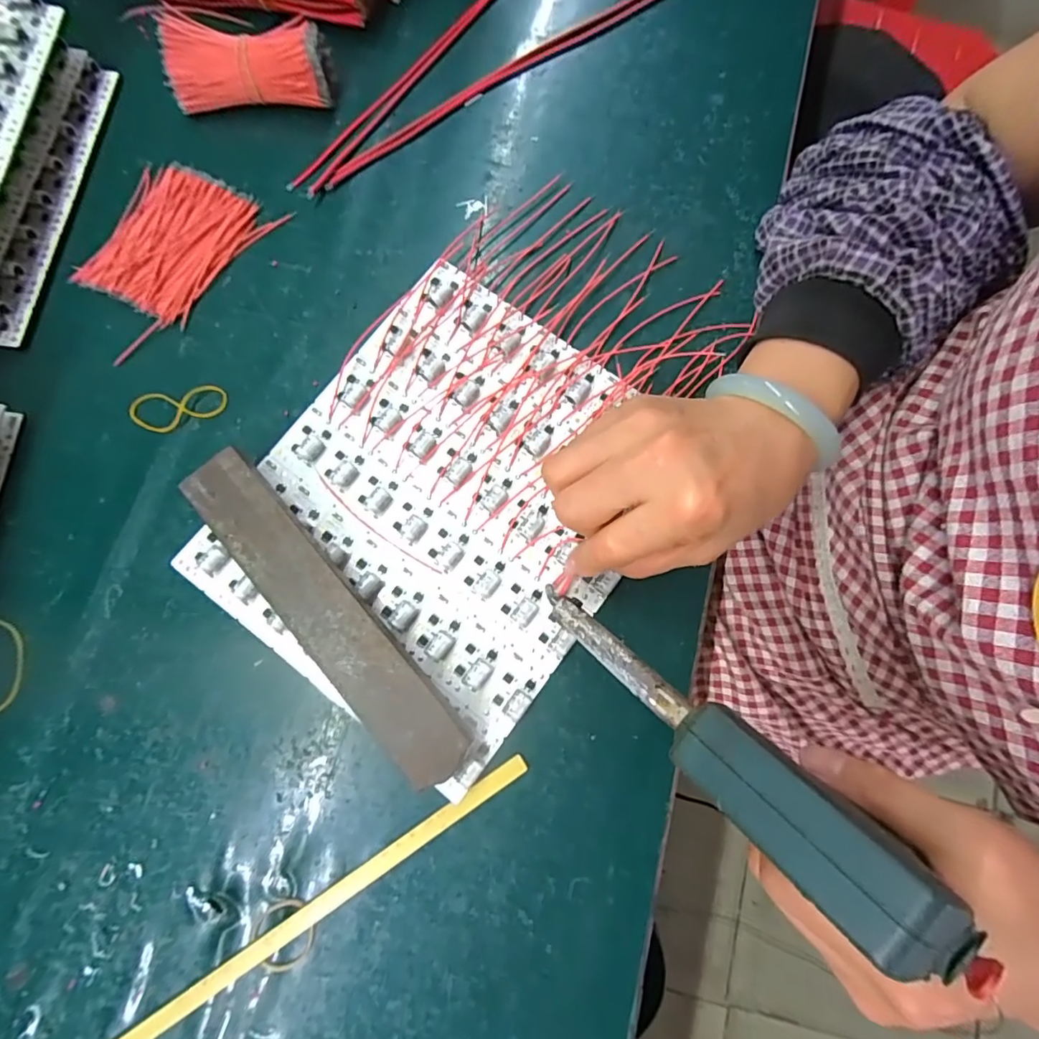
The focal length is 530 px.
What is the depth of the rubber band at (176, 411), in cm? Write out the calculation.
Edge pixels: (128, 416), (228, 402)
True span: about 6.0 cm
Span in pixels = sqrt((228 - 128)^2 + (416 - 402)^2) = 101 px
Depth = focal length * true span / span in pixels = 530 * 6.0 / 101 = 31.5 cm
